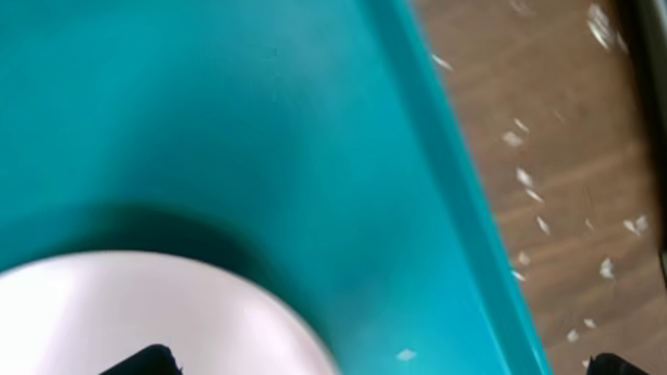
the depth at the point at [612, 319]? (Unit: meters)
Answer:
0.263 m
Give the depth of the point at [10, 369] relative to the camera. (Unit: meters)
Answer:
0.217 m
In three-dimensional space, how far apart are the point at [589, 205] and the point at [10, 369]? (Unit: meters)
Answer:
0.273 m
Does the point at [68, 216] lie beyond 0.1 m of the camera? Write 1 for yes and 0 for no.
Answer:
1
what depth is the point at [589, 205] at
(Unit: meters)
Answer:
0.252 m
